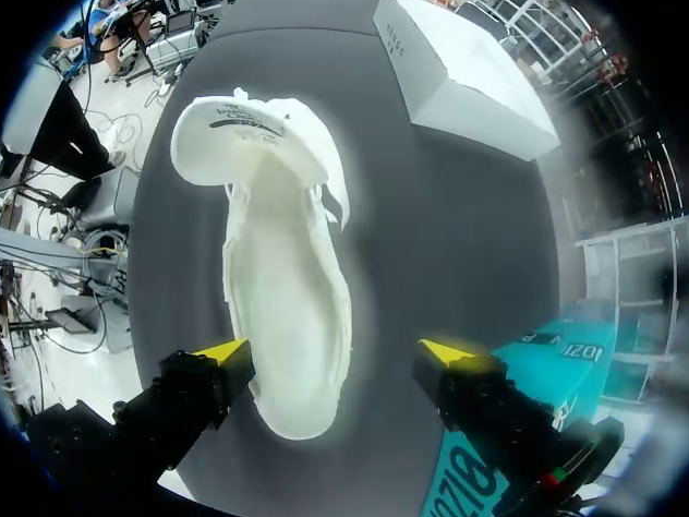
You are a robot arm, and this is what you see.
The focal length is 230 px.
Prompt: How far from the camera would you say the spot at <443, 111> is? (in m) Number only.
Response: 0.237

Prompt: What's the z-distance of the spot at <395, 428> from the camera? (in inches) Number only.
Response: 8.8

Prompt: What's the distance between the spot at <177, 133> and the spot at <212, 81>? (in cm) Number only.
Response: 31.0

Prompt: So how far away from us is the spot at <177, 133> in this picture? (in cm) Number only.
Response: 5.9

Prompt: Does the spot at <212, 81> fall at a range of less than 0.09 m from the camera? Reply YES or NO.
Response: NO.

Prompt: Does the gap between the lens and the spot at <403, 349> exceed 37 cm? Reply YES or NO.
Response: NO.

